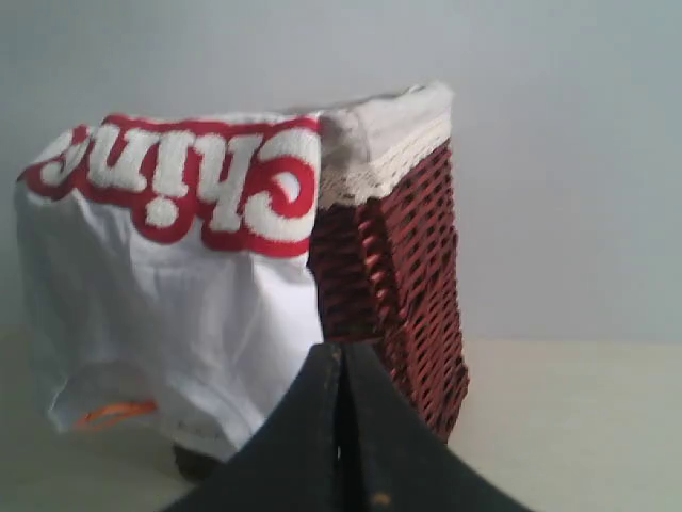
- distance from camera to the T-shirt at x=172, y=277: 32.7 cm.
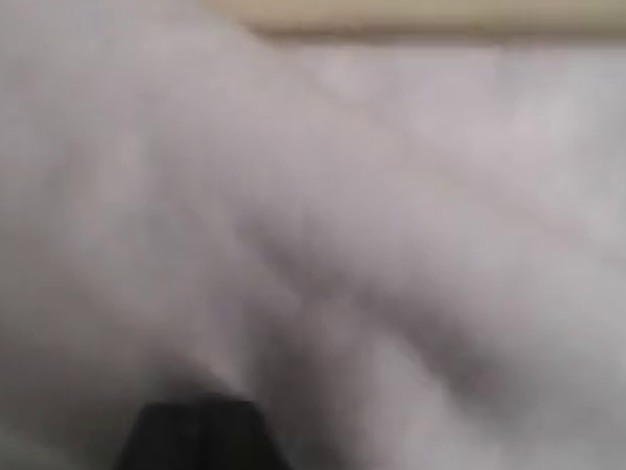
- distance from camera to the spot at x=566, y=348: 10.5 cm.
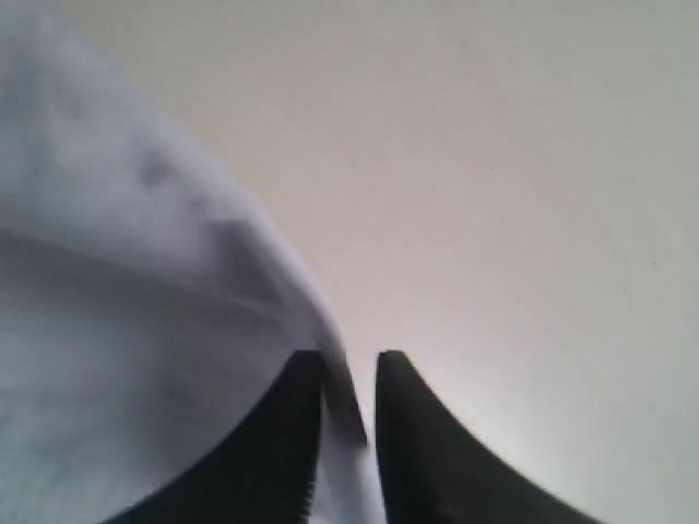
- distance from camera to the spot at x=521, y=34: 27.5 cm.
